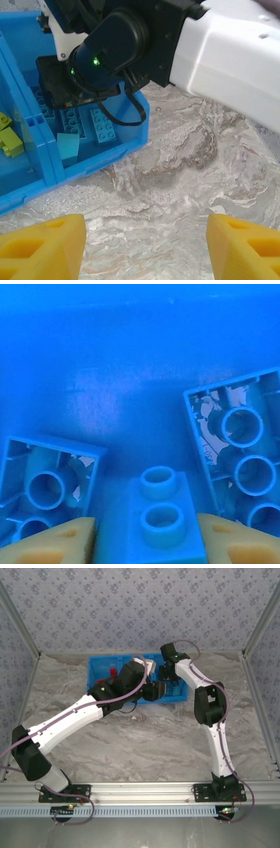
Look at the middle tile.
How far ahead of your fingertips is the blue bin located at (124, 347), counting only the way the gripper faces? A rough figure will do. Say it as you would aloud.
six centimetres
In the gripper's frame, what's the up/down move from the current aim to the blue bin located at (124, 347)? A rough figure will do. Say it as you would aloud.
up: four centimetres
